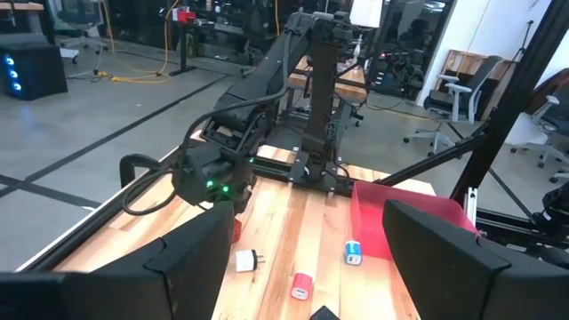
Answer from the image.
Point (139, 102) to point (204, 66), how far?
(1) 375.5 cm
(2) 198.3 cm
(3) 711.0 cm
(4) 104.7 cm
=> 2
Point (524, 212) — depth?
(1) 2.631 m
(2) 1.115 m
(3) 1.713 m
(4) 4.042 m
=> 1
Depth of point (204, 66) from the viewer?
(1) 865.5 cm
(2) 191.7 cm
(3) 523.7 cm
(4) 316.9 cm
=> 3
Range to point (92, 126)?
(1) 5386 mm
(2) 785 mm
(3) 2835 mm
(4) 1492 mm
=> 3
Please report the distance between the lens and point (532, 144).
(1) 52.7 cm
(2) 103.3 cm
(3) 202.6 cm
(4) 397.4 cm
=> 4
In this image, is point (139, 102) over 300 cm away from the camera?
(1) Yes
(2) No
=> 1
